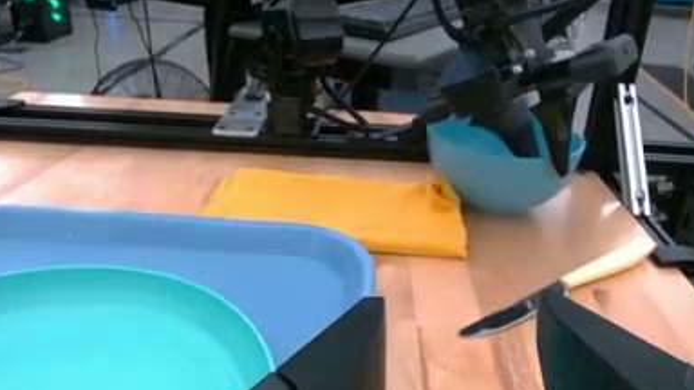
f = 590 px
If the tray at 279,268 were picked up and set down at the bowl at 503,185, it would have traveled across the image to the right.
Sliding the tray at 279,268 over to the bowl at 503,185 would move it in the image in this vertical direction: up.
